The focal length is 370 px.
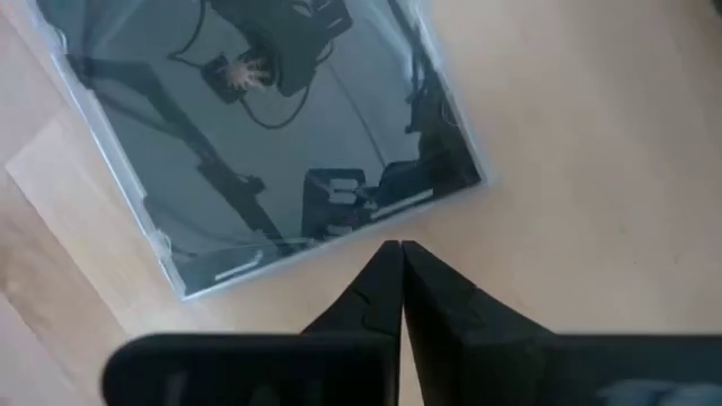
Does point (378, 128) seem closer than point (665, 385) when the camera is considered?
No

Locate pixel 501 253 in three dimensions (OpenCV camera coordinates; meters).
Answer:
(0.047, 0.017, 0.120)

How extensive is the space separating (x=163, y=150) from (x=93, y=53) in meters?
0.043

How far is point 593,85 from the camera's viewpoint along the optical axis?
106mm

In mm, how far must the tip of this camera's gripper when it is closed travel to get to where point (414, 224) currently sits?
20

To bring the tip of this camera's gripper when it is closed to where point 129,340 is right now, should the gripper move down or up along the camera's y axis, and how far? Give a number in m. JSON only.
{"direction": "down", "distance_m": 0.041}

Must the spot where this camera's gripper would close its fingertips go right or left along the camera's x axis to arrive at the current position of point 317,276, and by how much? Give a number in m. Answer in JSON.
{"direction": "left", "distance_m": 0.026}

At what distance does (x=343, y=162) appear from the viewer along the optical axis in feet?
0.404

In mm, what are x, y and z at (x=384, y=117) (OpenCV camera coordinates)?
(8, -27, 118)

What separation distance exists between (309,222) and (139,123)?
7.5 cm

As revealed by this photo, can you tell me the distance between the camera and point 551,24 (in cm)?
10.6

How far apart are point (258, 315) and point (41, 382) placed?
119 mm

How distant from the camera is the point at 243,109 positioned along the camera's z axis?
126 mm

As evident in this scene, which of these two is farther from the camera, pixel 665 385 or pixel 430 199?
pixel 430 199

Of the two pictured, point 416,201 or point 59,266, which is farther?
point 59,266

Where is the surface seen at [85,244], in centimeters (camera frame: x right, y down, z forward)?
(-11.4, 1.8, 15.1)

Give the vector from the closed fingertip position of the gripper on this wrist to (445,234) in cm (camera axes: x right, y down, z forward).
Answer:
(1.8, -0.7, 1.3)

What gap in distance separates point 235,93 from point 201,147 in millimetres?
24

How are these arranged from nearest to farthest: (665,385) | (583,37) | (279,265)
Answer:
1. (665,385)
2. (583,37)
3. (279,265)

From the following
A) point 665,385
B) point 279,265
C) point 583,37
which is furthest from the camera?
point 279,265

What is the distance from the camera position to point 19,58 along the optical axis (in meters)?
0.142

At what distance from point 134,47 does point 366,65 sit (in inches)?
3.35

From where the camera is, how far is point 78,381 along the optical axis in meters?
0.163

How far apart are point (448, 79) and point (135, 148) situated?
0.380ft

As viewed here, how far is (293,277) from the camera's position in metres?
0.135

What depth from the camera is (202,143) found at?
0.132 meters

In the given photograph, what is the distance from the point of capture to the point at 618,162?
0.356ft
